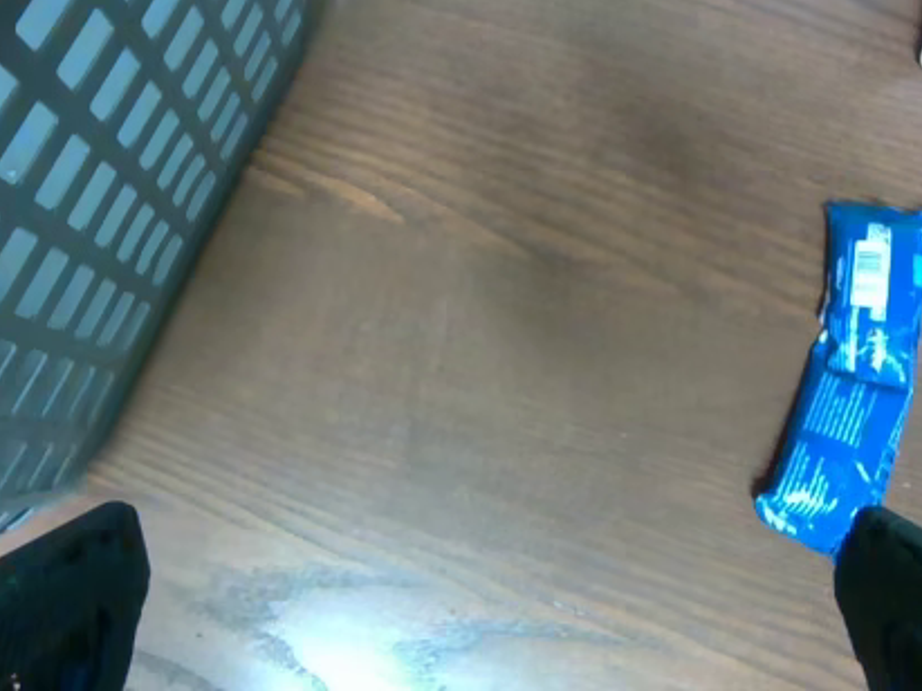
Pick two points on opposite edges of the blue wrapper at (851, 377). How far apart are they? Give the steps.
Actual size ≈ 19.0 cm
Edge pixels: (810, 547), (892, 209)
Size in pixels = sqrt((892 - 810)^2 + (547 - 209)^2) = 348 px
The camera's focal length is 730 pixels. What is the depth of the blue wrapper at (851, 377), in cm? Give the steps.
Depth = focal length * actual size / size in pixels = 730 * 19.0 / 348 = 39.9 cm
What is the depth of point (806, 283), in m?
0.41
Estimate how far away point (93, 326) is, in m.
0.31
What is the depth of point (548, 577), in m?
0.37
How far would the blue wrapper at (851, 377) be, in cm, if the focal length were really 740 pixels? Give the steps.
Depth = focal length * actual size / size in pixels = 740 * 19.0 / 348 = 40.4 cm
